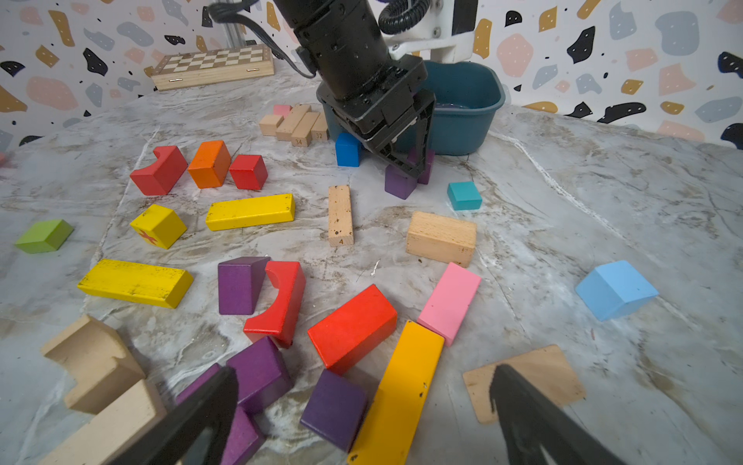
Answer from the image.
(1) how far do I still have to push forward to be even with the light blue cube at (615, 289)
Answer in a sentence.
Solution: Projected onto the approach axis, the distance from the fingertips to the light blue cube at (615, 289) comes to 9.2 centimetres.
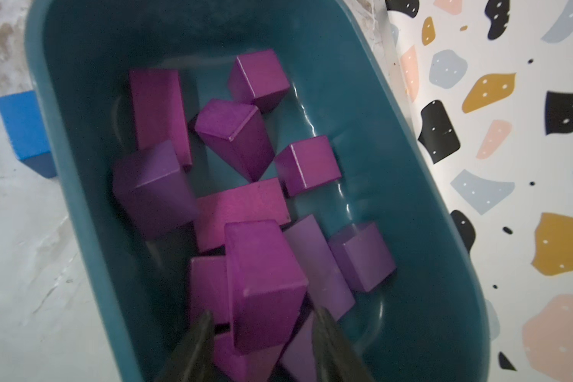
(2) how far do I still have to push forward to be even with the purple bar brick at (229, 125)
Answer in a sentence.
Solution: Projected onto the approach axis, the distance from the fingertips to the purple bar brick at (229, 125) comes to 8.6 centimetres.
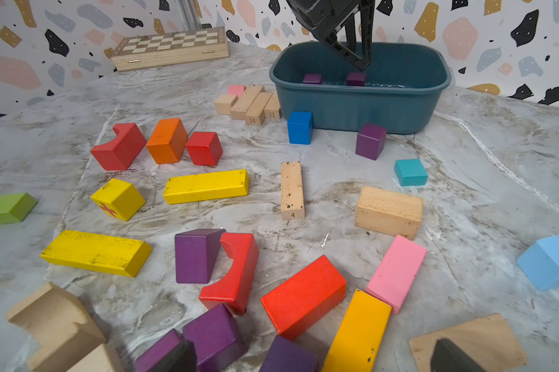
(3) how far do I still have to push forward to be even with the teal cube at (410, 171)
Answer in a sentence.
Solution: Projected onto the approach axis, the distance from the fingertips to the teal cube at (410, 171) comes to 20.7 centimetres.
